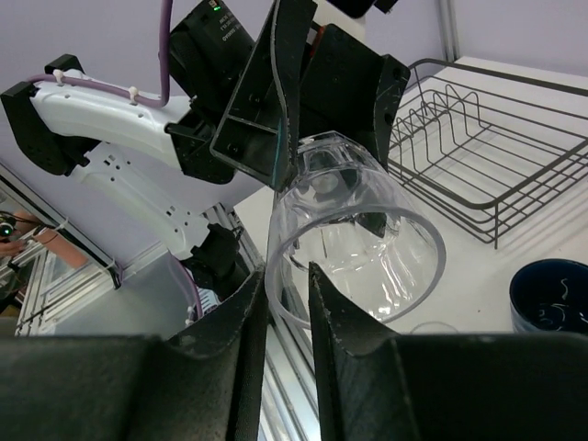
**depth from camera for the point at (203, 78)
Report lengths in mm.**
about 273 millimeters

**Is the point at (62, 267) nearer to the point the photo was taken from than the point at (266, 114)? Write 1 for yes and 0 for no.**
0

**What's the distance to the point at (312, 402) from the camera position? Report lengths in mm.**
about 462 millimeters

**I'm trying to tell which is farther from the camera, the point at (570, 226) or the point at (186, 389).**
the point at (570, 226)

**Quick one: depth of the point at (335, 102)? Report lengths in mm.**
about 203 millimeters

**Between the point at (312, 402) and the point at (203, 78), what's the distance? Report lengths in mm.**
about 404 millimeters

